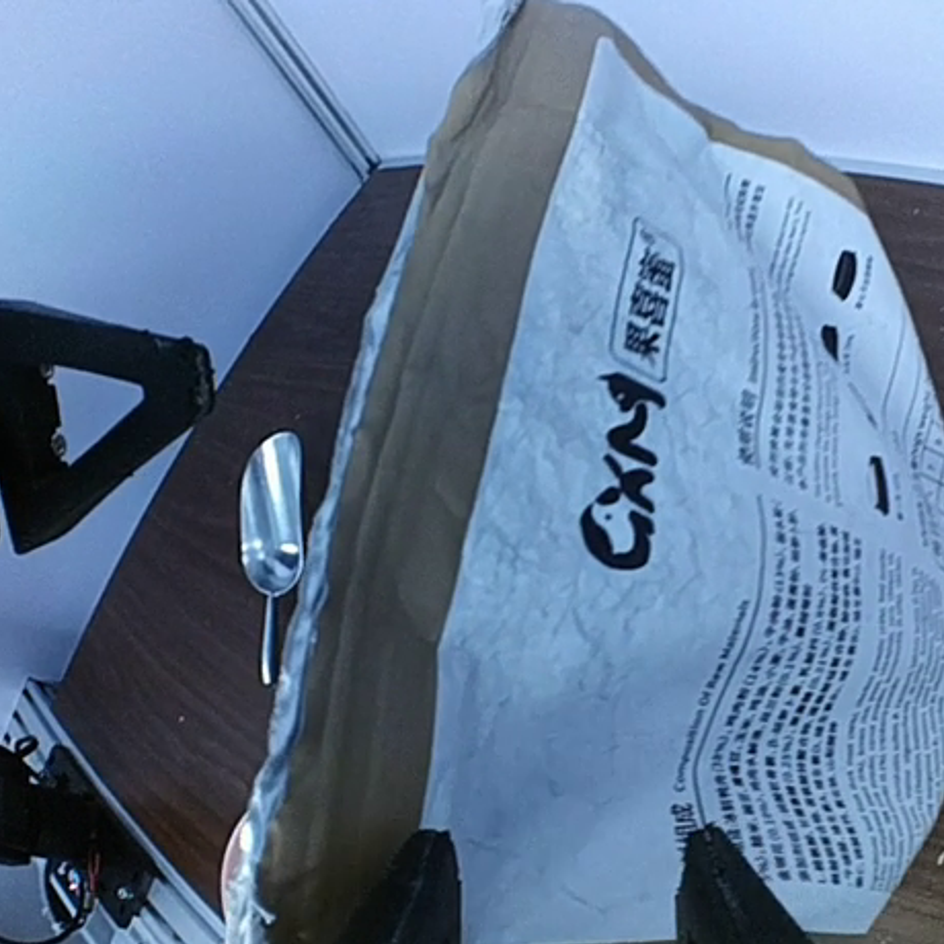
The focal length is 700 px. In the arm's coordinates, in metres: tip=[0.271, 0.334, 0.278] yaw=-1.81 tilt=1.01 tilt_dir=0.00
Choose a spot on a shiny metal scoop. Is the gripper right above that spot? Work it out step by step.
Shiny metal scoop: pixel (269, 487)
Going straight down, the gripper lands at: (625, 862)
Offset right in the picture ≈ -0.300 m
Offset up in the picture ≈ 0.249 m
Picture right, in the arm's axes = (cos(yaw), sin(yaw)) = (cos(-1.81), sin(-1.81)) = (-0.237, -0.972)
Picture up, in the arm's axes = (-sin(yaw), cos(yaw)) = (0.972, -0.237)
Move = offset right * picture right + offset up * picture up = -0.300 * (-0.237, -0.972) + 0.249 * (0.972, -0.237) = (0.313, 0.233) m
Goal = tip + move = (0.271, 0.334) + (0.313, 0.233) = (0.584, 0.567) m
Length of the move = sqrt(0.313^2 + 0.233^2) = 0.390 m
Lined up (within 0.02 m)? 0.390 >= 0.02, so no
